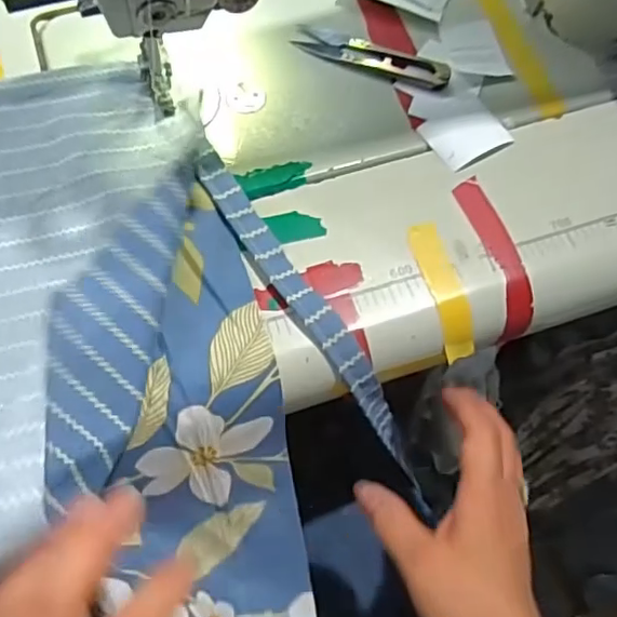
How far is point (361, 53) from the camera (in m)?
0.40
